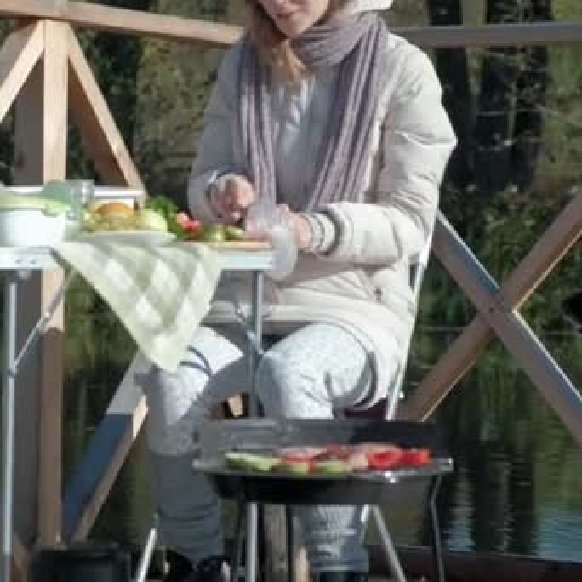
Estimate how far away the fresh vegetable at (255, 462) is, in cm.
430.4
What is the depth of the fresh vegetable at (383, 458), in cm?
438.2
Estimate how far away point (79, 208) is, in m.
4.974
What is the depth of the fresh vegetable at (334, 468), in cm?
424.6
